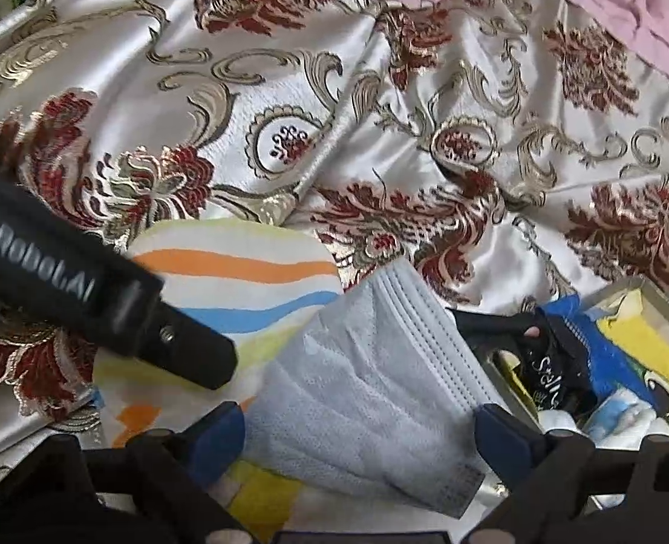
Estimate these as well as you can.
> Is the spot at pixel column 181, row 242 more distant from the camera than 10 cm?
yes
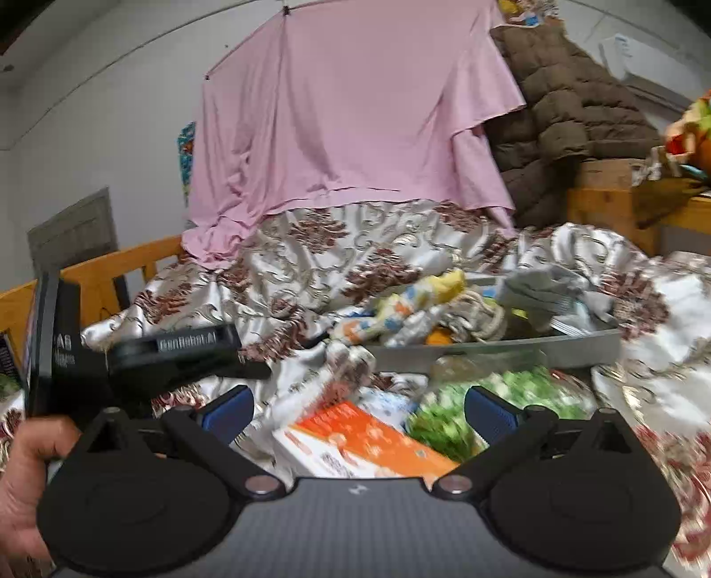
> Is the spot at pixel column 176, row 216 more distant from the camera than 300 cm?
no
